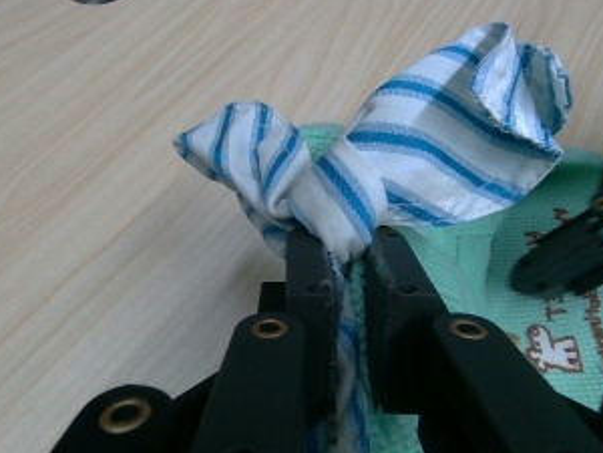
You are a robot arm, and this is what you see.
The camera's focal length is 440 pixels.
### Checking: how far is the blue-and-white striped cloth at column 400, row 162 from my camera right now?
10.6 centimeters.

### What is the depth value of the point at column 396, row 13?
29.2 centimeters.

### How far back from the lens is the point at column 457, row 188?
11.0 centimeters.

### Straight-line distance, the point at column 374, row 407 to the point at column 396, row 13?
27.8 centimeters.

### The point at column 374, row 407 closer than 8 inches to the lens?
Yes.

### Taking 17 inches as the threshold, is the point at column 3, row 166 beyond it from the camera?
No.

